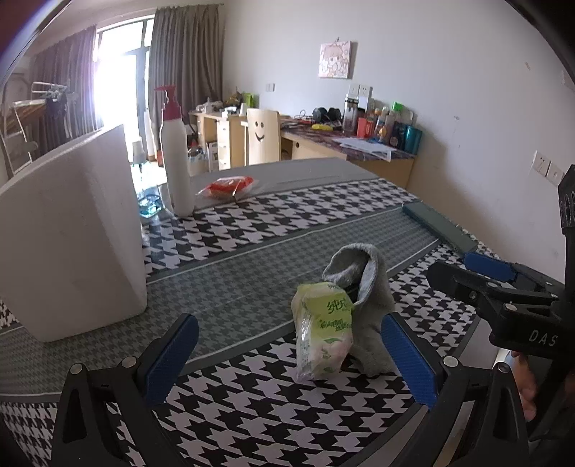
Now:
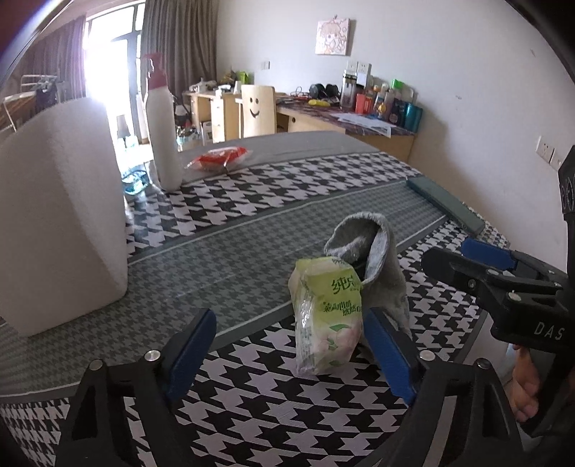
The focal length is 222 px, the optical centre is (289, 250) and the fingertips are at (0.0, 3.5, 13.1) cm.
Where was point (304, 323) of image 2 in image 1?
[303, 336]
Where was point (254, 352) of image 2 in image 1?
[261, 362]
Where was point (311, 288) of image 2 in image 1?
[310, 308]
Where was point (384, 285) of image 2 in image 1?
[375, 305]
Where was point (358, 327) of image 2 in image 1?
[348, 340]
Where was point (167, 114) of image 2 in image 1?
[181, 145]
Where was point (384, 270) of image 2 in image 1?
[374, 293]
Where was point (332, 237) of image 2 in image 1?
[330, 264]
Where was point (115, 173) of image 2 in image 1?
[132, 196]
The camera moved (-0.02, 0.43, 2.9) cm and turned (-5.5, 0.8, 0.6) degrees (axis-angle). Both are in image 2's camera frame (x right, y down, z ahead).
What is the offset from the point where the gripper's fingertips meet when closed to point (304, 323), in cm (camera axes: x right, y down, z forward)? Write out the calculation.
Match in image 1: (303, 336)
Lens distortion: too large to triangulate
Estimated depth ~ 12.4 cm
Right of the camera = (x - centre x) * depth / focal length = (304 - 289) * 12.4 / 222 = 0.8 cm
Down from the camera = (y - centre y) * depth / focal length = (323 - 250) * 12.4 / 222 = 4.1 cm
From the fingertips = (right, down, depth) - fingertips = (0.8, 4.1, 12.4) - (0.0, 3.5, 13.1) = (0.8, 0.6, -0.7) cm
Between the fingers? yes
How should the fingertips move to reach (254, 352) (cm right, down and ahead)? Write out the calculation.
Match in image 1: (261, 362)
Lens distortion: too large to triangulate
Estimated depth ~ 13.6 cm
Right of the camera ~ -2.3 cm
Down from the camera ~ 6.8 cm
From the fingertips = (right, down, depth) - fingertips = (-2.3, 6.8, 13.6) - (0.0, 3.5, 13.1) = (-2.3, 3.3, 0.5) cm
Between the fingers? no
